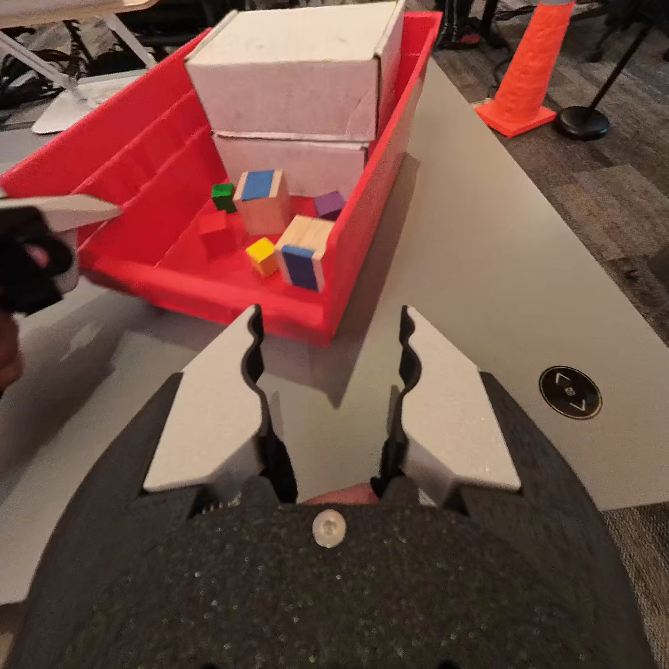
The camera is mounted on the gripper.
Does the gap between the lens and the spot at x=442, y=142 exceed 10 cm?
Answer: yes
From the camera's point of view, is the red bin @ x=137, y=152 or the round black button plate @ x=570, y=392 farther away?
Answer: the red bin
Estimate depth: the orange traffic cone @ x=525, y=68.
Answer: 126.7 cm
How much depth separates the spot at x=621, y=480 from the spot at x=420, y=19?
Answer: 9.1 cm
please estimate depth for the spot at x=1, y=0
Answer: 29.3 cm
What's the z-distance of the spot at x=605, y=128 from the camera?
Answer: 132.3 cm
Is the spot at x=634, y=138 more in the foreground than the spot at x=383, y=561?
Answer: no
